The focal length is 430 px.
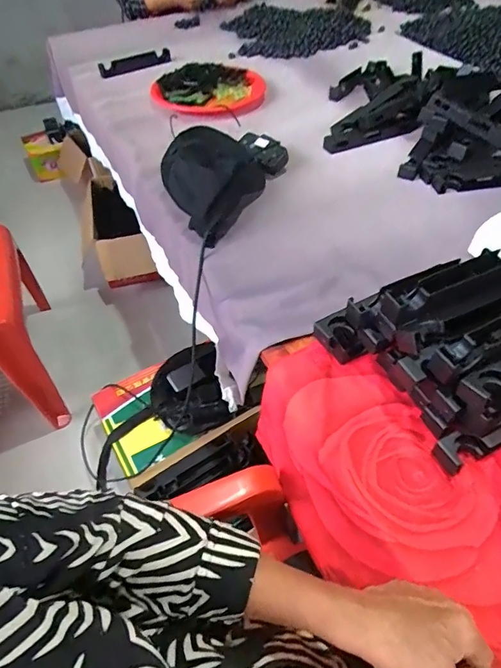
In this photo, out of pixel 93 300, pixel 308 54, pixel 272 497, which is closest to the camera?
pixel 272 497

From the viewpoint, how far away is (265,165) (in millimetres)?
759

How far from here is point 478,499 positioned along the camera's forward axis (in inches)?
16.03

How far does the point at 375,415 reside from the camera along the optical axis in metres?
0.466

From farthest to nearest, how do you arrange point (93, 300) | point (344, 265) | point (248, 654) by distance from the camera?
point (93, 300), point (344, 265), point (248, 654)

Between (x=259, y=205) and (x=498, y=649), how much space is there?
2.098ft

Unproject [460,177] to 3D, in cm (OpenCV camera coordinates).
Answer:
(35.7, -26.6, 73.9)

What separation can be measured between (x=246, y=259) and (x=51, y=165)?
1.640 meters

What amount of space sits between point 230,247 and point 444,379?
37.9 cm

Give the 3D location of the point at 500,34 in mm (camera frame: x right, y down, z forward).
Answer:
(670, -805, 1167)

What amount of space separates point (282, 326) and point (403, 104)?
60.6 centimetres

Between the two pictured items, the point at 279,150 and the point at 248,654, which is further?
the point at 279,150

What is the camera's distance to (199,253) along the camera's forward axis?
0.645 meters

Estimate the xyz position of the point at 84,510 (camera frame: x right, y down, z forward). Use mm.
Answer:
(-117, 125, 307)

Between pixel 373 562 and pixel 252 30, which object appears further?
pixel 252 30

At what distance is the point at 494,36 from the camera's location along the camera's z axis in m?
1.173

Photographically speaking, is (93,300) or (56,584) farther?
(93,300)

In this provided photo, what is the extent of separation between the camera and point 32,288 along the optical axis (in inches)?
49.19

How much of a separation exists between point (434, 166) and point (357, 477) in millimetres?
586

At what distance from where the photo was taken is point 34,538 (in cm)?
25.7

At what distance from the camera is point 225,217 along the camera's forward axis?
665 mm

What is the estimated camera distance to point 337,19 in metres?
1.238

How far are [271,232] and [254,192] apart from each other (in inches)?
3.39
